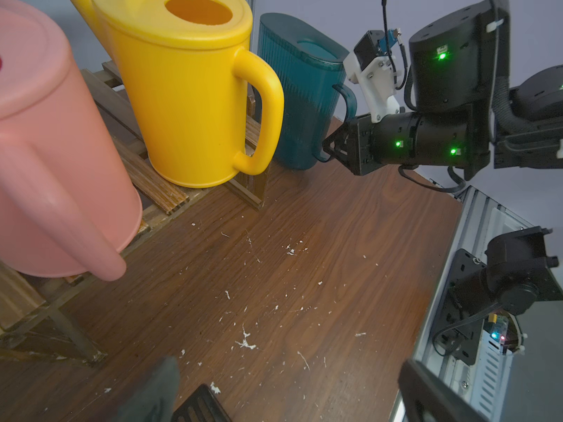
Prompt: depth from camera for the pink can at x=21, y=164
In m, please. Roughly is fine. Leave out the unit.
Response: 0.10

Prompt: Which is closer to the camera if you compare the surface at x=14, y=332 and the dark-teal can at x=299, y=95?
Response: surface at x=14, y=332

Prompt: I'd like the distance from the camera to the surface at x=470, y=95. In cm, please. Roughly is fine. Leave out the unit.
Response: 22

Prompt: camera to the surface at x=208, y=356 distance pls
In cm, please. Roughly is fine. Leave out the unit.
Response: 29

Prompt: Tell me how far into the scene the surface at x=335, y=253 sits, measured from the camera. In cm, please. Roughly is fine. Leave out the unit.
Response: 42

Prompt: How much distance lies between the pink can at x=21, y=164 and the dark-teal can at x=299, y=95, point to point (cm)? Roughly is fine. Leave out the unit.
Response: 35

